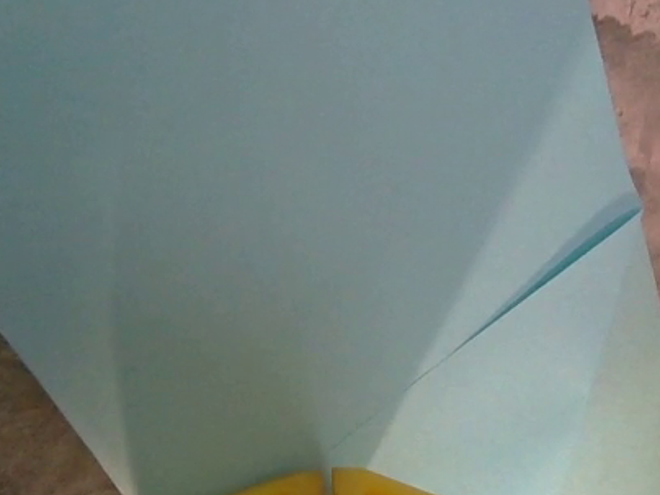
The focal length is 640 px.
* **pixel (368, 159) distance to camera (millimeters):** 88
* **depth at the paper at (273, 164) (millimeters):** 82
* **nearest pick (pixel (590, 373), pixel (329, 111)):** pixel (329, 111)
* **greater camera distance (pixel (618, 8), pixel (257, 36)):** pixel (618, 8)
